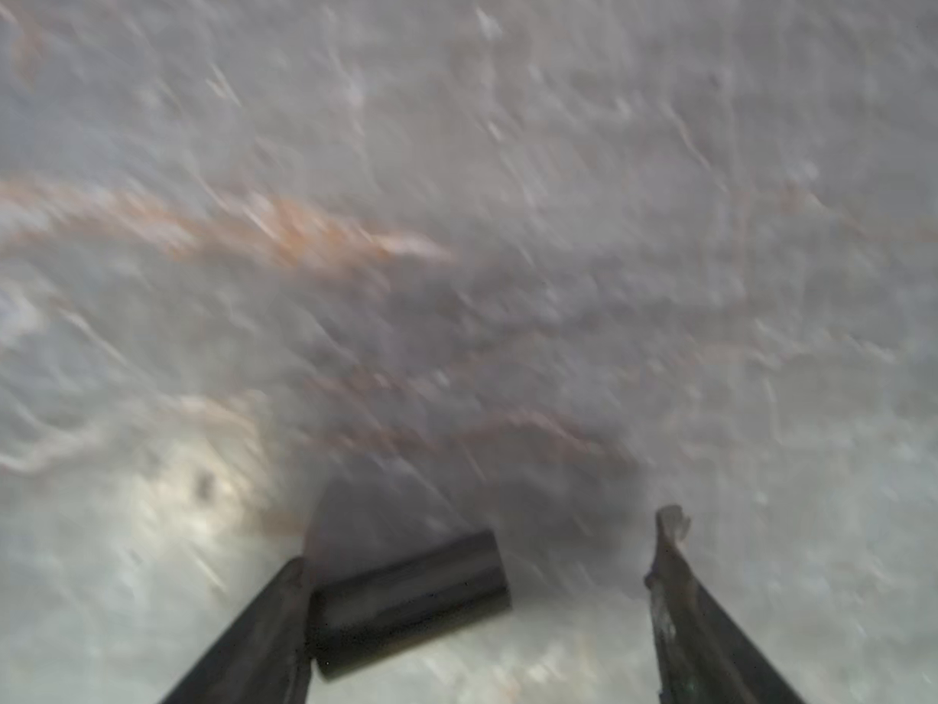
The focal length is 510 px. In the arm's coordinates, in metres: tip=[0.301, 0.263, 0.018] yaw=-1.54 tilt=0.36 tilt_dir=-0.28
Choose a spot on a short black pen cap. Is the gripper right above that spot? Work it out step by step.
Short black pen cap: pixel (408, 601)
Spot straight below the gripper: (476, 575)
Error right in the image ≈ -0.012 m
Error up in the image ≈ -0.004 m
Image right, in the arm's axes = (cos(yaw), sin(yaw)) = (cos(-1.54), sin(-1.54)) = (0.031, -1.000)
Image up, in the arm's axes = (-sin(yaw), cos(yaw)) = (1.000, 0.031)
Move = error right × image right + error up × image up = -0.012 × (0.031, -1.000) + (-0.004) × (1.000, 0.031) = (-0.004, 0.012) m
Goal = tip + move = (0.301, 0.263) + (-0.004, 0.012) = (0.297, 0.275) m
Distance to move = √((-0.004)² + 0.012²) = 0.013 m
Lined up (within 0.02 m)? 0.013 < 0.02, so yes
